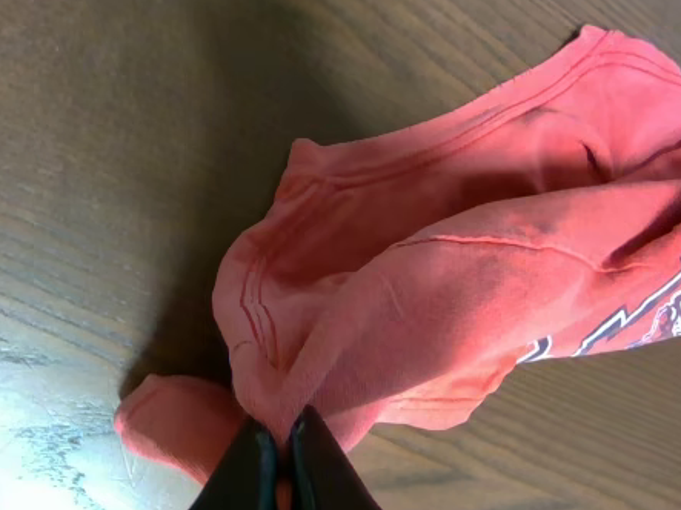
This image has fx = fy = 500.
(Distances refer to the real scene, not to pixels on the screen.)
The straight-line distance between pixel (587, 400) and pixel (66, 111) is 327 mm.
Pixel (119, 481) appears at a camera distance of 205 mm.
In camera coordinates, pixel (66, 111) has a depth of 195 mm.
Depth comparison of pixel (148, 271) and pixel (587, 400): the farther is pixel (587, 400).
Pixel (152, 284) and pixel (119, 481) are 86 mm apart.
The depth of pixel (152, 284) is 211 mm.
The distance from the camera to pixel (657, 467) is 347 mm.
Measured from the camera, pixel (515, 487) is 297 mm away.
